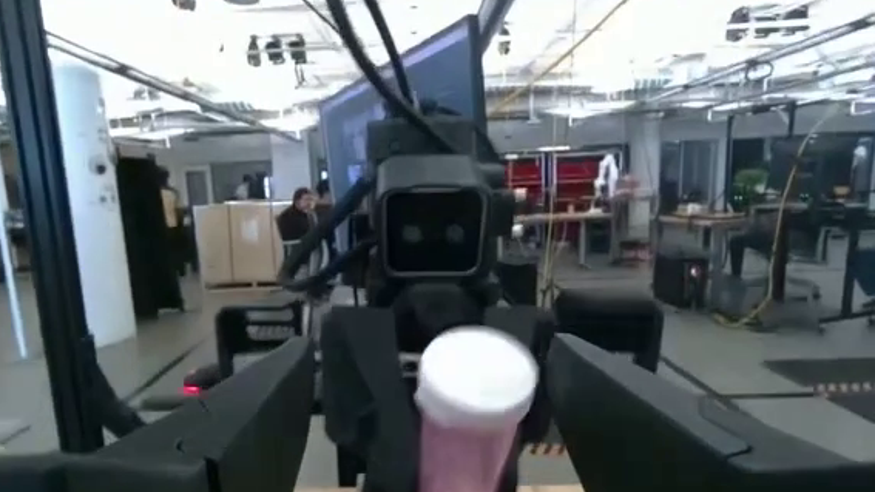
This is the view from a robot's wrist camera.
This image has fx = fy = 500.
Where is the pink bottle seen at x=479, y=369 left-right relative to the gripper fingers, and how far in centimetres? Roughly is fine. Number only. Positive means right. -> 1
